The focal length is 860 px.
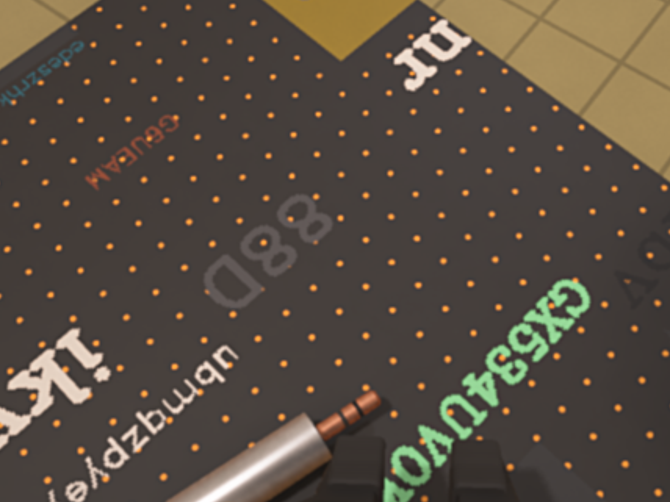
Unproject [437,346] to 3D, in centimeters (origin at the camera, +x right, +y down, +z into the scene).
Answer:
(2.2, 2.0, 18.3)

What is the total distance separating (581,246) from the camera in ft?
0.62

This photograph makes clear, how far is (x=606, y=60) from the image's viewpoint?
0.21m

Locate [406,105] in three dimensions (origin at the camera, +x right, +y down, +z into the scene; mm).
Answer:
(18, -36, 211)

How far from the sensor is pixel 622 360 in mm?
177

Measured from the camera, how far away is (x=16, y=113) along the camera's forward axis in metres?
0.22

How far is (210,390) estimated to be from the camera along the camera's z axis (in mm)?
183

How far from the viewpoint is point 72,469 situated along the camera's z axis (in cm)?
17.9

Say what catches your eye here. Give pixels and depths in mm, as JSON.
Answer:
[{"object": "plug", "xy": [254, 473], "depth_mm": 164}]

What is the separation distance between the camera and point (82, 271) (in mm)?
199

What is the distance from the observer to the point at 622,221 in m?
0.19
